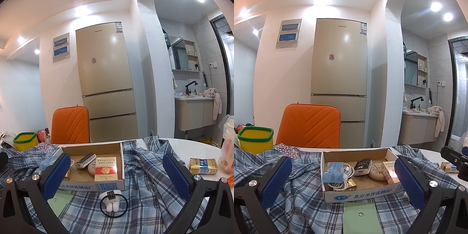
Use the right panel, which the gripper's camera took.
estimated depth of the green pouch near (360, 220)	0.17 m
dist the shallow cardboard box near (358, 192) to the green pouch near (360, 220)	0.06 m
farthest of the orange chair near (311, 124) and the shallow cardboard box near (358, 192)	The orange chair
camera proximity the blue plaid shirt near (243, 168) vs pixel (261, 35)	The blue plaid shirt near (243, 168)
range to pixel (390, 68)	1.24 m
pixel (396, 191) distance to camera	0.25 m
